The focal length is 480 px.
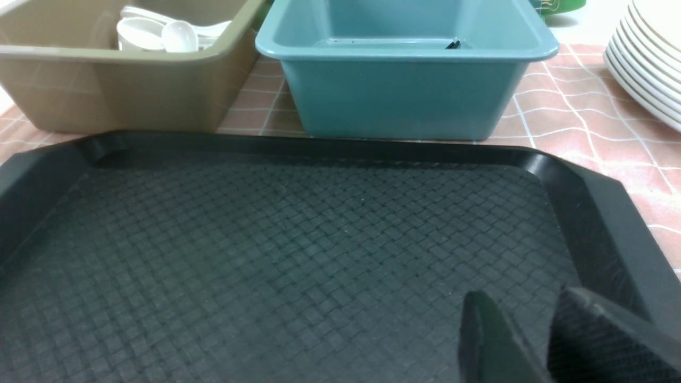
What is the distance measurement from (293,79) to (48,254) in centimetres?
21.8

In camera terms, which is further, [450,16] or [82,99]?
[450,16]

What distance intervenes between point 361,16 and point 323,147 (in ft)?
0.933

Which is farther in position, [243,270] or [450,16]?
[450,16]

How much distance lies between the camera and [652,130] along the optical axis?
0.452m

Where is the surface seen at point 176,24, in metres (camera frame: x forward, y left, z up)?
(0.600, 0.214, 0.217)

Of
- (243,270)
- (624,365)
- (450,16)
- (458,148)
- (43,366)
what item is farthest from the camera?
(450,16)

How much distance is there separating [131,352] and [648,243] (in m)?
0.305

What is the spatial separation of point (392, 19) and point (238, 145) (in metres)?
0.314

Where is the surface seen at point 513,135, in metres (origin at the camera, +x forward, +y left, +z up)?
(0.448, -0.151, 0.060)

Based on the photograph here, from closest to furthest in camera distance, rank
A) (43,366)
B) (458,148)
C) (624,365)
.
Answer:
(624,365) → (43,366) → (458,148)

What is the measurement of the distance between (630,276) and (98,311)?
30.6 cm

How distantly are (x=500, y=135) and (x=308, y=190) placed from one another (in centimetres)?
19.3

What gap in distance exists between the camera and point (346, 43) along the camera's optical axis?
2.065ft

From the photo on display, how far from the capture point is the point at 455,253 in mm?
326

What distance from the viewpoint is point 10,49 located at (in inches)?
14.58

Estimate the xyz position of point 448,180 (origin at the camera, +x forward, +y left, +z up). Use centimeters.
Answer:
(38.9, -7.9, 1.6)

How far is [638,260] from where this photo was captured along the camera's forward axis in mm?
276

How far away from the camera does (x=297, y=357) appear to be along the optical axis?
26.5 cm

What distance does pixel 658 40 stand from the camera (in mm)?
442

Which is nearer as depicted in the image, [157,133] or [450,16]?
[157,133]

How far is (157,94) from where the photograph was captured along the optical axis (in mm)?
395

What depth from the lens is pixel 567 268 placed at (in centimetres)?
31.4
